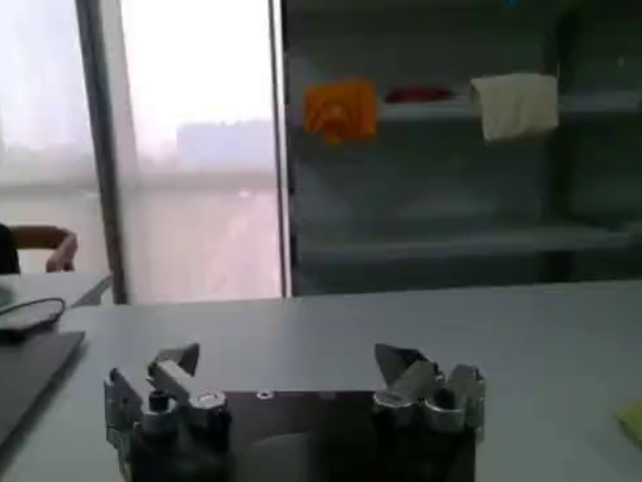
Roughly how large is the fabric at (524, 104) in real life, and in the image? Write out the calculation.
Actual size ≈ 19.2 cm
Edge pixels: (481, 110), (557, 100)
Size in the image = √((557 - 481)² + (110 - 100)²) = 77 px
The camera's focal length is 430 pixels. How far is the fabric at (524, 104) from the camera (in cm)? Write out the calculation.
Distance from the camera = focal length · actual size / size in the image = 430 · 19.2 / 77 = 107.2 cm
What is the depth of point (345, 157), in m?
1.462
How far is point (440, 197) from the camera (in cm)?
149.2
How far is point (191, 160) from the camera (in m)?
1.698
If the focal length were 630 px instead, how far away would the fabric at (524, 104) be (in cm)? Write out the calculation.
Distance from the camera = focal length · actual size / size in the image = 630 · 19.2 / 77 = 157.1 cm
